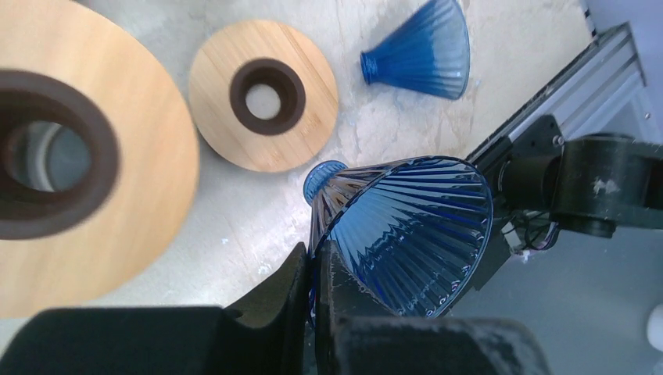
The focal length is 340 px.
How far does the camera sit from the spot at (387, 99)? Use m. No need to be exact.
0.34
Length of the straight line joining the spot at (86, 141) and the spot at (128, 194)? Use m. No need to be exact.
0.03
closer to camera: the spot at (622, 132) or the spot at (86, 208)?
spot at (86, 208)
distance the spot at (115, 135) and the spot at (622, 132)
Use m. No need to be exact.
0.61
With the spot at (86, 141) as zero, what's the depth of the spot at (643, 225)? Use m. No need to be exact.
0.13
